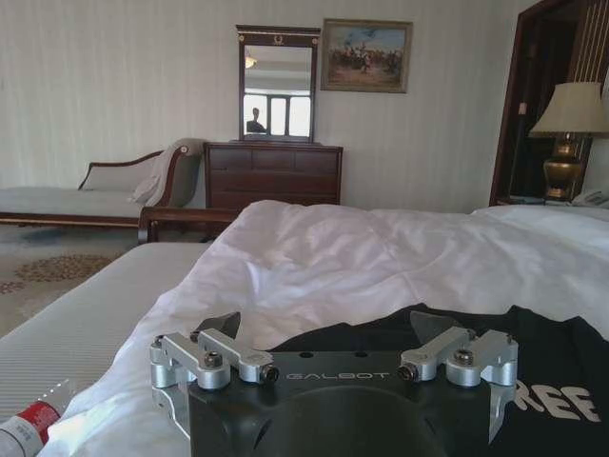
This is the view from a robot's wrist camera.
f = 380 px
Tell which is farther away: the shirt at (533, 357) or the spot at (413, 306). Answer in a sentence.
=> That would be the spot at (413, 306).
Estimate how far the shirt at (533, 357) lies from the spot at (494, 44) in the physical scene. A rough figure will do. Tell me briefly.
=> Just about 3.7m.
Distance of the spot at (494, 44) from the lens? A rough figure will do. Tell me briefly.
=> About 3.4m from the camera.
